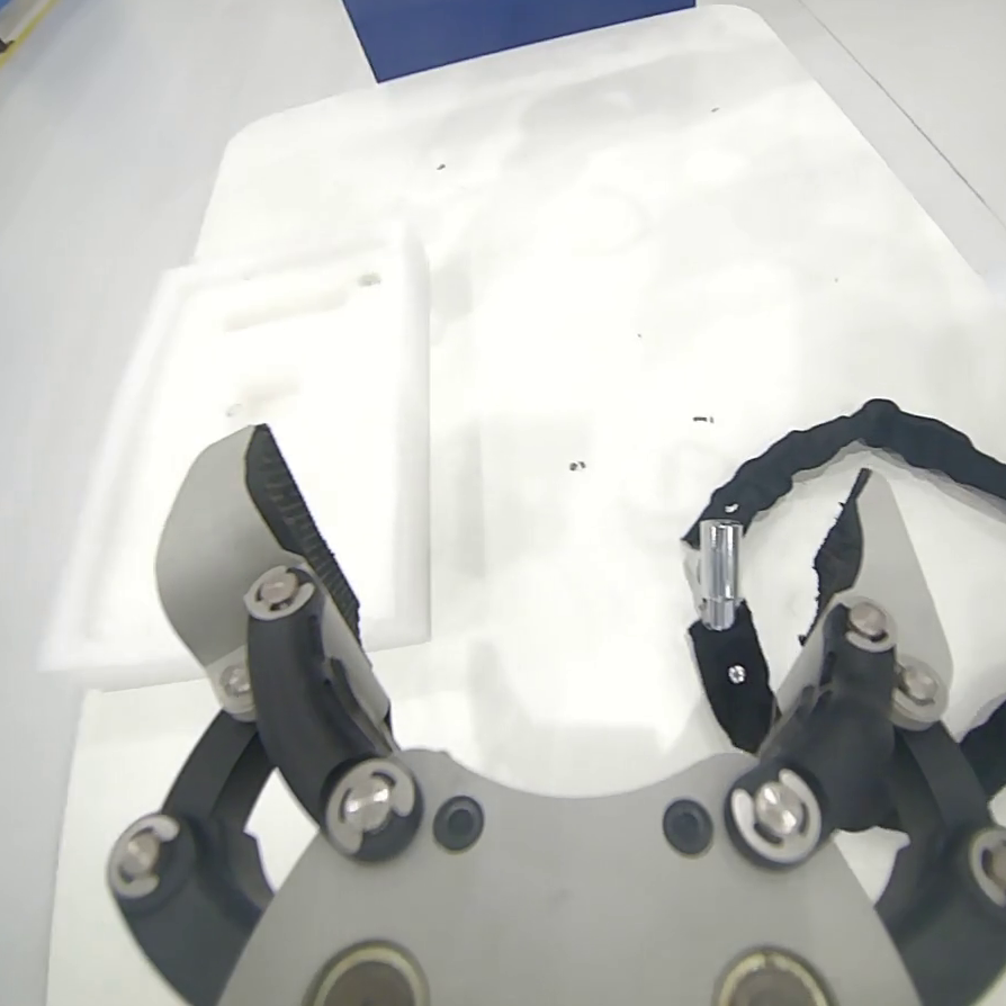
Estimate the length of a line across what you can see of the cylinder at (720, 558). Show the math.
Actual span: about 4.8 cm
Edges: (720, 521), (720, 629)
Span in pixels = 629 - 521 = 108 px
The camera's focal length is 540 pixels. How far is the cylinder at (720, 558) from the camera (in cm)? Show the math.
Depth = focal length * actual span / span in pixels = 540 * 4.8 / 108 = 24.0 cm
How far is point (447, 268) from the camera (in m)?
0.425
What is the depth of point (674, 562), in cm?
28.3
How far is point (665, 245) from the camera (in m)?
0.404
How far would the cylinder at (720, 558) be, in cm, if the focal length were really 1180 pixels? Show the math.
Depth = focal length * actual span / span in pixels = 1180 * 4.8 / 108 = 52.4 cm
